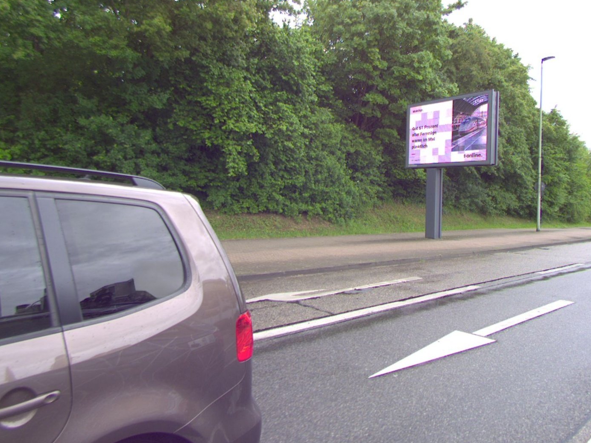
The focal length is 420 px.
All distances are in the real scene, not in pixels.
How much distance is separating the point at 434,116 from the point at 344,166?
16.3ft

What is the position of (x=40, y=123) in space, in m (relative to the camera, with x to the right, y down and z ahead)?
(-8.35, -3.08, 13.76)

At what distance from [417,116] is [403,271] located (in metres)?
10.5

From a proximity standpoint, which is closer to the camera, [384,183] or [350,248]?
[350,248]

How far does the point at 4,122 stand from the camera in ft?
47.0

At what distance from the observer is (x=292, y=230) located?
648 inches

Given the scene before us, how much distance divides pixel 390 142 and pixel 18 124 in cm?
2066

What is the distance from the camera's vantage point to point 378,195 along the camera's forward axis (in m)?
25.4

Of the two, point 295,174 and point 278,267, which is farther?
point 295,174

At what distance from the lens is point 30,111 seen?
13.3 meters

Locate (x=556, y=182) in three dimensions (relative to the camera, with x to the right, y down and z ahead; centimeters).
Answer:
(2154, -314, 3494)

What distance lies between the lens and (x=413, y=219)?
971 inches

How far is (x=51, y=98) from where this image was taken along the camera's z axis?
44.5ft

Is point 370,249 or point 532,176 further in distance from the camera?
point 532,176

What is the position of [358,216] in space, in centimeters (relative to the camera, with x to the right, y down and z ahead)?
(339, -28, 2273)

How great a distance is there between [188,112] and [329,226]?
825 cm

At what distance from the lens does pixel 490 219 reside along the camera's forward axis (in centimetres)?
3080

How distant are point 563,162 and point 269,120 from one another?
30362mm

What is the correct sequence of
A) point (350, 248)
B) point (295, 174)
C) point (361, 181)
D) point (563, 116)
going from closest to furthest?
1. point (350, 248)
2. point (295, 174)
3. point (361, 181)
4. point (563, 116)

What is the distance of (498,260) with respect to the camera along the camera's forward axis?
12.3 m

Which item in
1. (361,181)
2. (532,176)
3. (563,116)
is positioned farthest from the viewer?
(563,116)

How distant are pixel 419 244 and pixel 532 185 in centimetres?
2141

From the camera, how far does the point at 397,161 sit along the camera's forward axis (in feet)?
79.4
